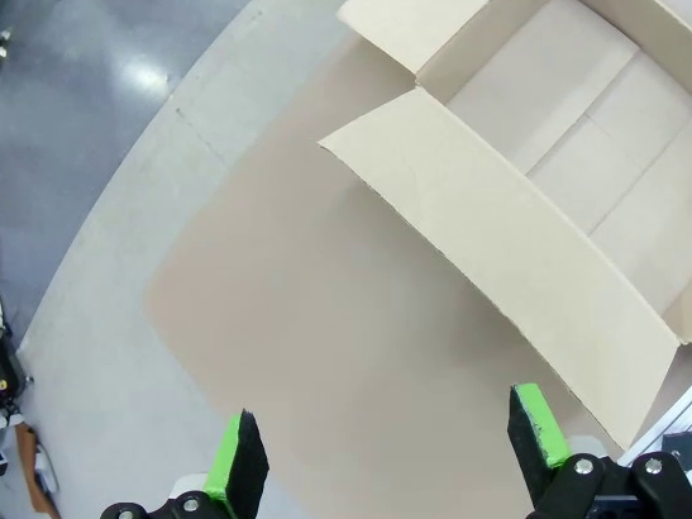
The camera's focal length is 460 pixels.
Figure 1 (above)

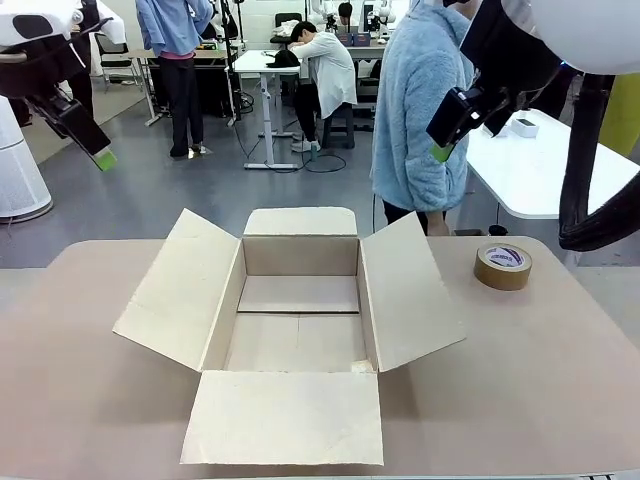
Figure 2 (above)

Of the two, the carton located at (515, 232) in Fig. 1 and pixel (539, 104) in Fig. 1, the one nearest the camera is the carton located at (515, 232) in Fig. 1.
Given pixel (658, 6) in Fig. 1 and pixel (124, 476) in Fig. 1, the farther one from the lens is pixel (124, 476) in Fig. 1.
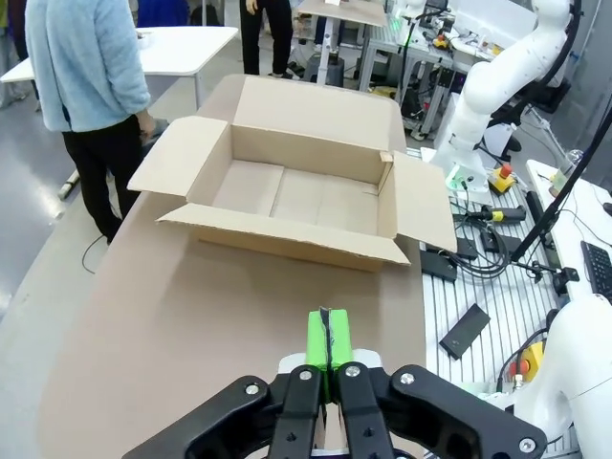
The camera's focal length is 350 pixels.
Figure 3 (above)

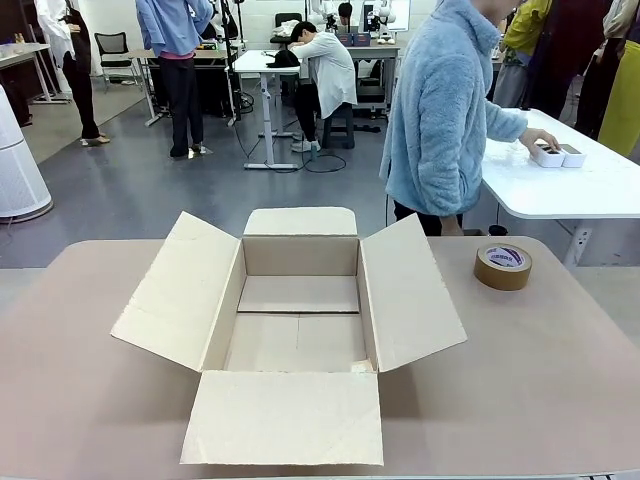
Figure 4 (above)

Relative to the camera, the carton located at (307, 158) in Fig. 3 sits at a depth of 75.9 cm.
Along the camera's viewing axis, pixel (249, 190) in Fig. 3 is 72.5 cm out.
